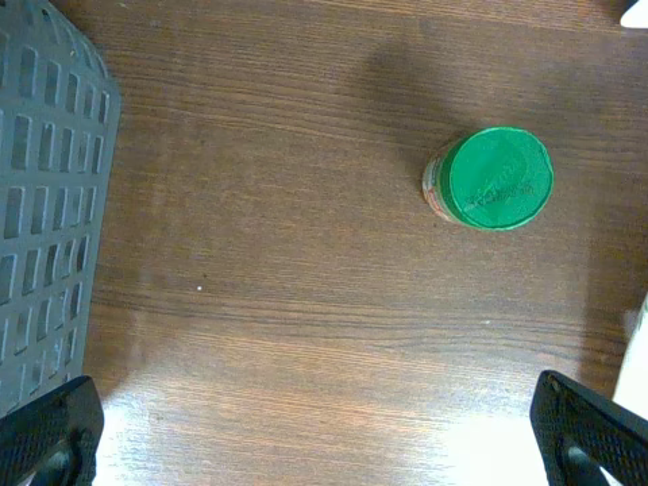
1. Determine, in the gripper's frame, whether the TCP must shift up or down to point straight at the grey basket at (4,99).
Up.
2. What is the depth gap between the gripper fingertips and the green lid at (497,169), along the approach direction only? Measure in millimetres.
199 millimetres.
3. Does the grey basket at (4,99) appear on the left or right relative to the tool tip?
Left.
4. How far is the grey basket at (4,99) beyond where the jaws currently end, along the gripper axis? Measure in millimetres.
148 millimetres.
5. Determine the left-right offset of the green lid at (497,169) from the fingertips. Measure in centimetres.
Right 11.2 centimetres.
